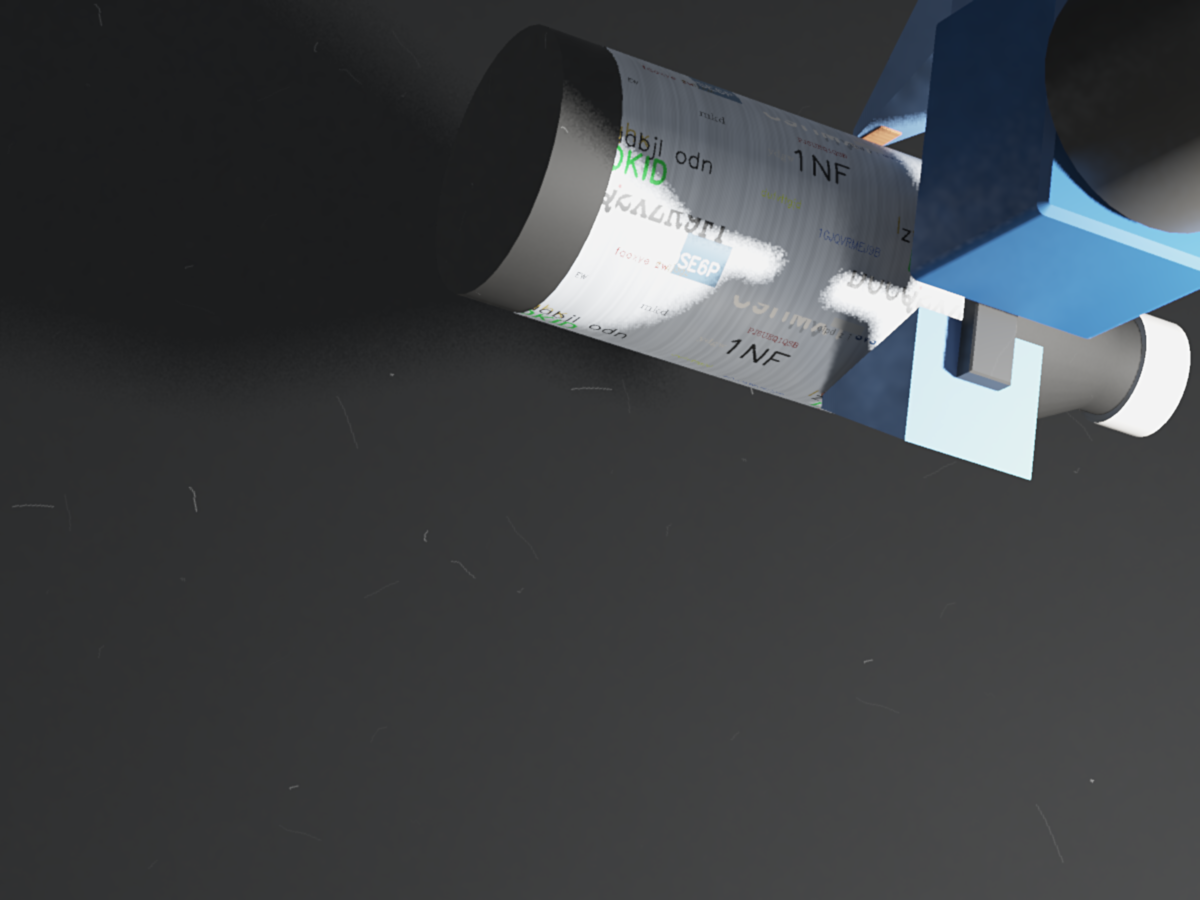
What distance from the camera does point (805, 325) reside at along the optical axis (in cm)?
73.7

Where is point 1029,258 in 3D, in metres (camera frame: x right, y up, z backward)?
(0.090, 0.040, -0.669)

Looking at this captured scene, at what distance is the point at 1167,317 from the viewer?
3.476 ft

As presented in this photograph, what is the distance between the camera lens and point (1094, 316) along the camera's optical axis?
0.693 m

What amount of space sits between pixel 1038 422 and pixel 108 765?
31.9cm

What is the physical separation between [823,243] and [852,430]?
316mm

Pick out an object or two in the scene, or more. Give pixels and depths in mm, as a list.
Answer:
- bottle (723, 234): 722 mm

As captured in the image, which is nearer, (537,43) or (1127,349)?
(537,43)

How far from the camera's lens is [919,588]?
1.022m

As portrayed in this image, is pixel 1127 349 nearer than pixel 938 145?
No

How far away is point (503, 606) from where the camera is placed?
1.019 meters

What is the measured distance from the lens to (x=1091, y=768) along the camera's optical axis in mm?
999

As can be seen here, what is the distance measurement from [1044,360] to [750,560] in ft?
0.900

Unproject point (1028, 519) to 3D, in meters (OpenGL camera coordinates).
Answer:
(0.138, -0.022, -1.031)

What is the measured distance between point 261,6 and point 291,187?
7.1cm

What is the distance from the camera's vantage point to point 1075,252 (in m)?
0.663

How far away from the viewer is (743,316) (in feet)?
2.403

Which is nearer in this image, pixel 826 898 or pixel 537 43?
pixel 537 43
